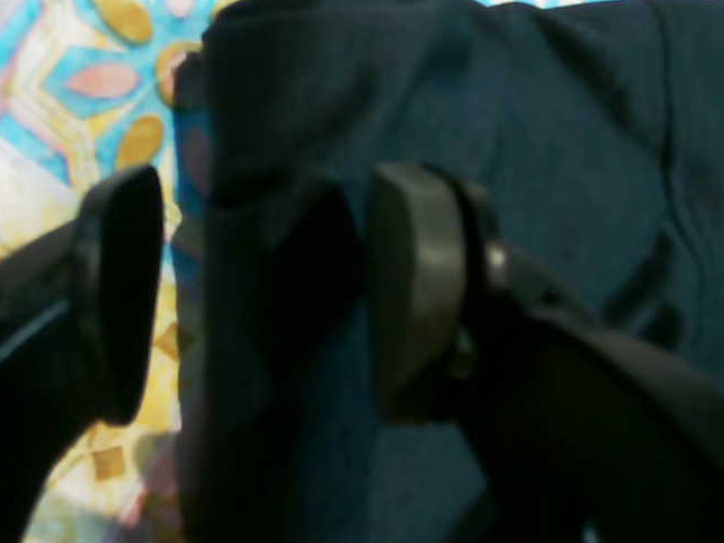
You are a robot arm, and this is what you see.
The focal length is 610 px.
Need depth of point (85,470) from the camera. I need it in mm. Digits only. 142
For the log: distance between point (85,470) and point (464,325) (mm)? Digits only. 105
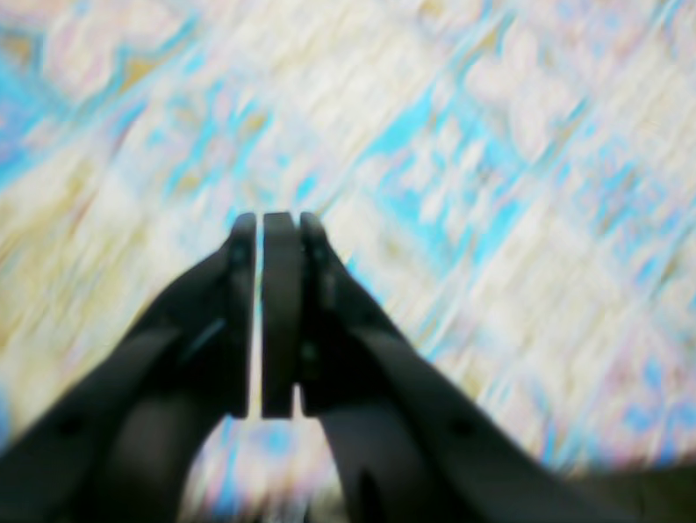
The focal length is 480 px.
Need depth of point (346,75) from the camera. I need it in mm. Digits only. 249
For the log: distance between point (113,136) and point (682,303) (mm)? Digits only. 343
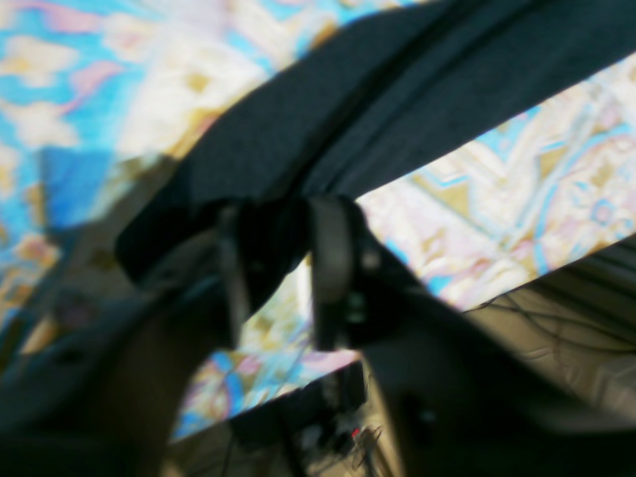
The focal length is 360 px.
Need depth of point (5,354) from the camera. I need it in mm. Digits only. 119
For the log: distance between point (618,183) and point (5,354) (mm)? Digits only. 289
